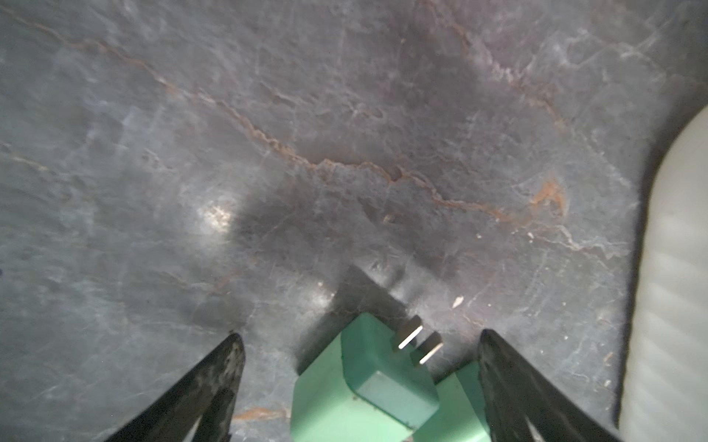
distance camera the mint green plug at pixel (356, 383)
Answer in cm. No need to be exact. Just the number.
9
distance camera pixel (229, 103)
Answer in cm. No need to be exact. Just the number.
8
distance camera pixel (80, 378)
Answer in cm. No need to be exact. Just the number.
10
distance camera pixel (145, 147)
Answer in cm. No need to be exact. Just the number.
8
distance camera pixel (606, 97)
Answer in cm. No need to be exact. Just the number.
10
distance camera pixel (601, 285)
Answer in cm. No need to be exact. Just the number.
12
